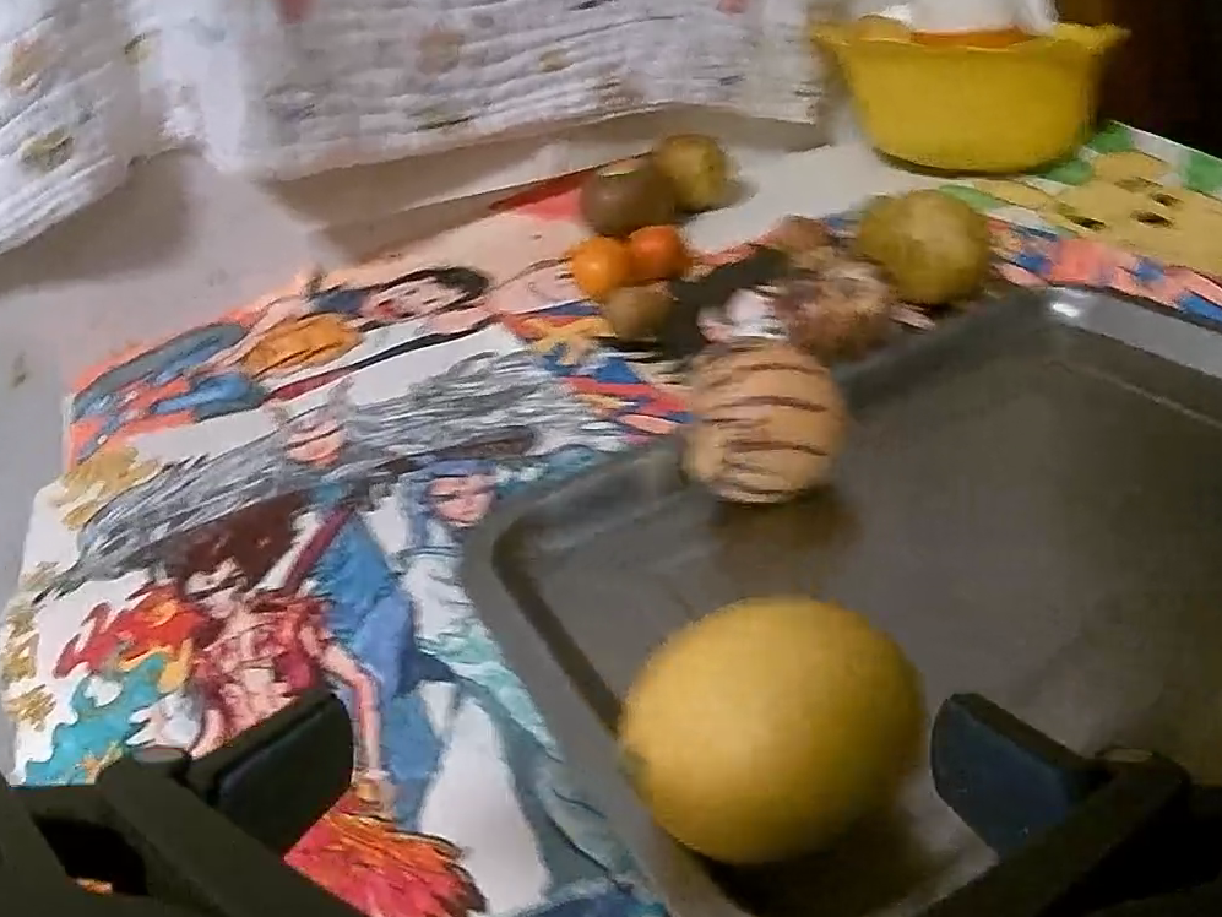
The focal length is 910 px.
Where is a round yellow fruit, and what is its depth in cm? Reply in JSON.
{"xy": [772, 722], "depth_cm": 15.9}
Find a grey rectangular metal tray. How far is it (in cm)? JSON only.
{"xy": [1052, 506], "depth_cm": 27.5}
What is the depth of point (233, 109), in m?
0.426
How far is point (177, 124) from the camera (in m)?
0.455
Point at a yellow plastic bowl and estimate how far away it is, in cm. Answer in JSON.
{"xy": [950, 108], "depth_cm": 53.6}
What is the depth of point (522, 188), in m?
0.589
